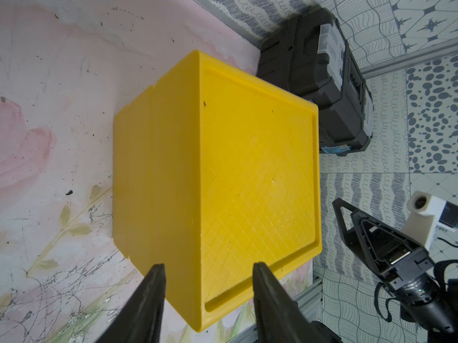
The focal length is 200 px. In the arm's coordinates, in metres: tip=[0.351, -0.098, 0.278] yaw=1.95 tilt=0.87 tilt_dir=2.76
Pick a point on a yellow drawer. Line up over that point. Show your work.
Yellow drawer: pixel (217, 162)
Going straight down, the gripper lands at: (102, 217)
Error right in the picture ≈ 0.039 m
Error up in the picture ≈ 0.059 m
Picture right, in the arm's axes = (cos(yaw), sin(yaw)) = (cos(1.95), sin(1.95)) = (-0.370, 0.929)
Picture up, in the arm's axes = (-sin(yaw), cos(yaw)) = (-0.929, -0.370)
Move = error right × picture right + error up × picture up = 0.039 × (-0.370, 0.929) + 0.059 × (-0.929, -0.370) = (-0.069, 0.014) m
New position = tip + move = (0.351, -0.098) + (-0.069, 0.014) = (0.282, -0.084) m
Distance to move = √((-0.069)² + 0.014²) = 0.070 m
Lined up before the move (within 0.02 m)? 0.070 ≥ 0.02, so no
